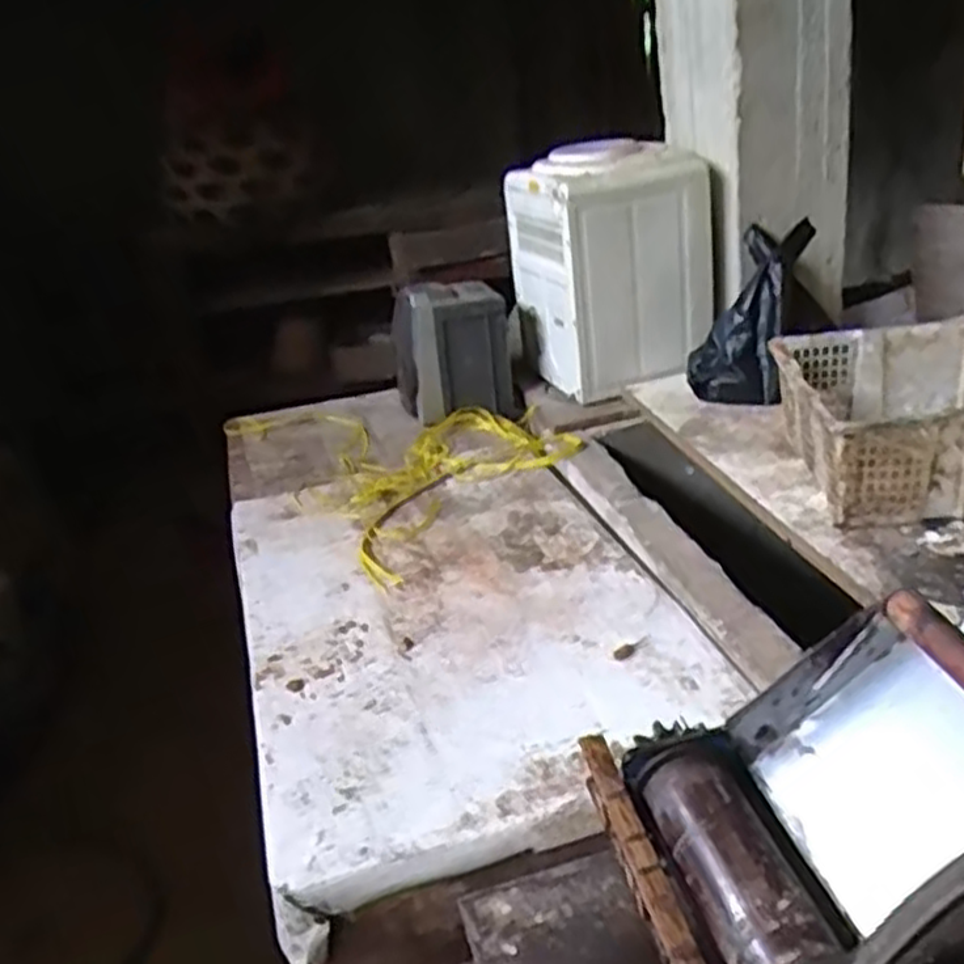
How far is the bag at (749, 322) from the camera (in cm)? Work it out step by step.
Endpoints: (764, 229), (727, 404)
True size ≈ 32.0 cm
Size in the image = √((764 - 727)² + (404 - 229)²) = 179 px
Focal length ≈ 900 px
Distance from the camera = focal length × true size / size in the image = 900 × 32.0 / 179 = 160.9 cm
